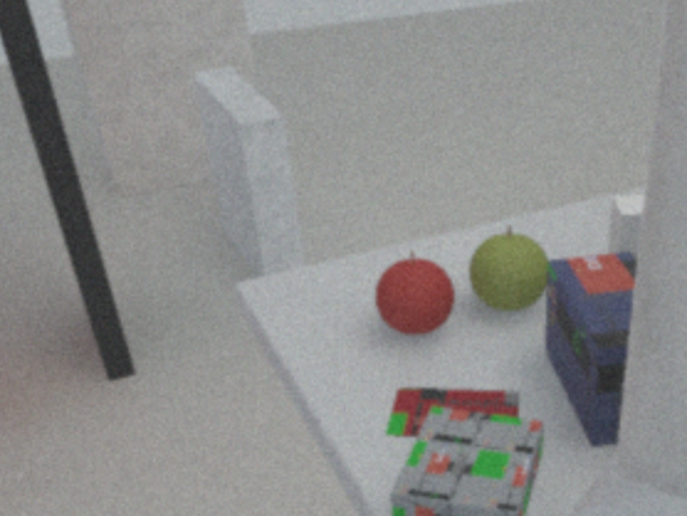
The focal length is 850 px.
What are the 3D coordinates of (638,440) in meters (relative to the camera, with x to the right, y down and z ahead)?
(0.109, 0.067, 0.295)

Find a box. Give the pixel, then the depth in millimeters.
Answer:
[468, 477], 462 millimeters

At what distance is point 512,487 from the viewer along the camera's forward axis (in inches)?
17.72

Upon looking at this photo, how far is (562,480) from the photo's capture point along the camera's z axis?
1.602ft

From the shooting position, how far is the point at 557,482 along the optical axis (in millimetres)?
487

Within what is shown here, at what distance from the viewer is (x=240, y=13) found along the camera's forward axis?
2761mm

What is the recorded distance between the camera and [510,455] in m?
0.474

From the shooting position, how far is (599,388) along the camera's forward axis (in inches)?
19.30

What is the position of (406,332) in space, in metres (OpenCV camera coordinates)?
(0.049, 0.057, 0.637)

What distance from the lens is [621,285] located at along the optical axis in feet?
1.771

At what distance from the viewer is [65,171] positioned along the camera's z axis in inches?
67.70
